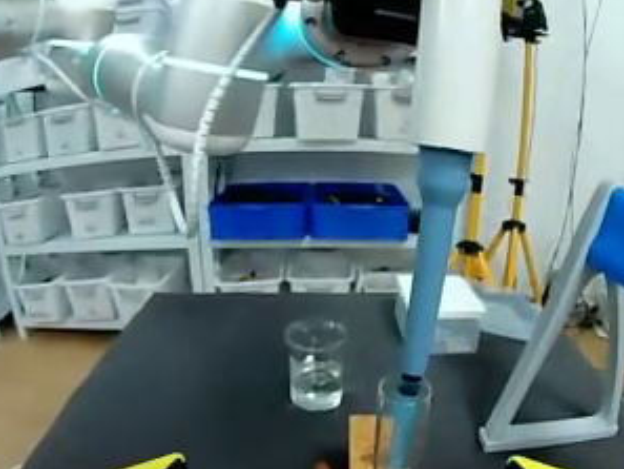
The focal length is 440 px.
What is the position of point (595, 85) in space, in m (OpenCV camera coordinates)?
(1.635, -0.966, 2.149)

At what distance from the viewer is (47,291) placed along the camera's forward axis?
6.474 feet

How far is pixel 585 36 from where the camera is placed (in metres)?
2.069

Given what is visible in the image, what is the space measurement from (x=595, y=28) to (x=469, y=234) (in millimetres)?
1645

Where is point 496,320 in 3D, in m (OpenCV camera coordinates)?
(0.261, 0.117, 0.581)

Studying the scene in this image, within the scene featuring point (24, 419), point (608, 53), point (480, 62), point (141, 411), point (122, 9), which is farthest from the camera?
point (608, 53)

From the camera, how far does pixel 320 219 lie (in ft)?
6.057

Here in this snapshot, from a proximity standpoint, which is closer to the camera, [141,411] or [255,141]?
[141,411]

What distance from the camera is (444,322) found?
550 mm

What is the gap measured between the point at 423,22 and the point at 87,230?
2190mm

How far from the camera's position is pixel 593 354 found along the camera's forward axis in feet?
6.250

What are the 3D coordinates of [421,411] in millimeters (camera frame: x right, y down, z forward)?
(40, 65, 152)

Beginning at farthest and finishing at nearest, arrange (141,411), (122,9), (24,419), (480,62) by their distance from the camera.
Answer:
(122,9), (24,419), (141,411), (480,62)

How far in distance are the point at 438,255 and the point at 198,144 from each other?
0.240 meters

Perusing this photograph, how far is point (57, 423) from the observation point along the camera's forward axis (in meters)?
0.413

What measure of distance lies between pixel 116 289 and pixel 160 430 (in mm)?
1726

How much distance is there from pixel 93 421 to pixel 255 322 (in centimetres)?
30.2

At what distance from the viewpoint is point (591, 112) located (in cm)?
219.3

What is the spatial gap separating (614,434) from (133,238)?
202.6 centimetres

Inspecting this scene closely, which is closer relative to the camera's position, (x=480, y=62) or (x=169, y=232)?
(x=480, y=62)

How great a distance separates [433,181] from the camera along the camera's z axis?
0.435 feet

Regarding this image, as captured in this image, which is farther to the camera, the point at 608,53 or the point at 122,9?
the point at 608,53

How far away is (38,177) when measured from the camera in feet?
7.702
